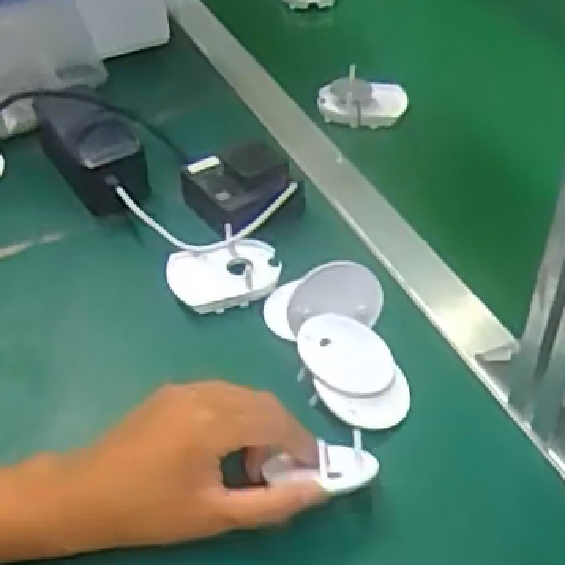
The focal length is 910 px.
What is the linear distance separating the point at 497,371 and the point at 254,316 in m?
0.166

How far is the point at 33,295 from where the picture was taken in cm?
63.8

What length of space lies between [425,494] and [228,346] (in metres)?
0.158

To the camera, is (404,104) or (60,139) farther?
(404,104)

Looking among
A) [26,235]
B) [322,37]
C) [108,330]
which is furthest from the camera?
[322,37]

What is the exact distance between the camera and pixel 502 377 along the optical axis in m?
0.574

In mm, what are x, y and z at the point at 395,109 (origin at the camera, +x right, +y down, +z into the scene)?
(99, -152, 804)

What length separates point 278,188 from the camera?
2.210 ft

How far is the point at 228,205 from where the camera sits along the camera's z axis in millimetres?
679

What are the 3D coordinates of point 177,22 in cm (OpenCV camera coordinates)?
(-11.3, -27.9, 97.2)

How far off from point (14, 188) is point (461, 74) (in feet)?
1.340

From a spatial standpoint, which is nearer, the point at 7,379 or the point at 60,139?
the point at 7,379

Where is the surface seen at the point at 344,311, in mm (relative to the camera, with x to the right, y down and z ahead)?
(40, 19, 593)

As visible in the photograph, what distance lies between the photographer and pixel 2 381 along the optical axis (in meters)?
0.568

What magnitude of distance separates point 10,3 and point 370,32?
14.45 inches

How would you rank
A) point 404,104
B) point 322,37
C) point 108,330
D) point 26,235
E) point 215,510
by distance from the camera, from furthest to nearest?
point 322,37, point 404,104, point 26,235, point 108,330, point 215,510

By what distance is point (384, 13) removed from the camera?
3.129ft

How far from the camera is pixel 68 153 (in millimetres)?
698

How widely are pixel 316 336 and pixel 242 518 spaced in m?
0.140

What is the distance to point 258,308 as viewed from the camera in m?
0.636

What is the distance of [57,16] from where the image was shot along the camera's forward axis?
30.50 inches

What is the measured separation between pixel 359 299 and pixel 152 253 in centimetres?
17.0

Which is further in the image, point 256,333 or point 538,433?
point 256,333
